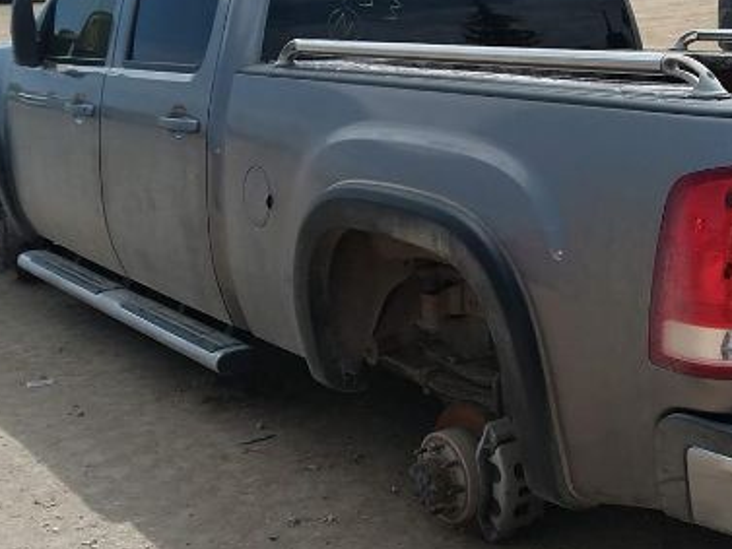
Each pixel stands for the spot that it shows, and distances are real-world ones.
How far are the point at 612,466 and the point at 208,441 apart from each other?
2.13m

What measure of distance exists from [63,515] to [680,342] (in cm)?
233

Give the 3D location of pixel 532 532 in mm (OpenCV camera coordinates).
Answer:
(517, 800, 3724)

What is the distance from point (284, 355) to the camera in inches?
209

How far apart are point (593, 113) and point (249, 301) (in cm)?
190

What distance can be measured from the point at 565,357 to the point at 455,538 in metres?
1.04

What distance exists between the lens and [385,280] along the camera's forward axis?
4013 millimetres

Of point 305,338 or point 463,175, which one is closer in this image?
point 463,175

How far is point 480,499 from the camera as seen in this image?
3589 millimetres

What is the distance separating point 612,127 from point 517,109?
14.1 inches

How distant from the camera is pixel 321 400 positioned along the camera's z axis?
504 centimetres

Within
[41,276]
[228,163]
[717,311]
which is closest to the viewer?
[717,311]

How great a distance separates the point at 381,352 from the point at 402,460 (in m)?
0.50

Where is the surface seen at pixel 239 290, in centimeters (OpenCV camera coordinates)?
(-44, 6, 443)

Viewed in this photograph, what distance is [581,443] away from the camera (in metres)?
2.99

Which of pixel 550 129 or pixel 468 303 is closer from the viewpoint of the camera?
pixel 550 129

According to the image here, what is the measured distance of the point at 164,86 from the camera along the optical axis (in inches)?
188

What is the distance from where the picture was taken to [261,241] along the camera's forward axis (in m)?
4.20

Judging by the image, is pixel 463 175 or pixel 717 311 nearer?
pixel 717 311

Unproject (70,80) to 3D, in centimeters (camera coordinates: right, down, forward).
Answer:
(-130, -87, 560)

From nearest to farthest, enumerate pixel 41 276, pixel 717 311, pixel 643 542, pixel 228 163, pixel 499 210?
pixel 717 311
pixel 499 210
pixel 643 542
pixel 228 163
pixel 41 276

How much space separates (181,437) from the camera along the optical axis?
186 inches

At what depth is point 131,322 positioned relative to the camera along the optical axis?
5066mm
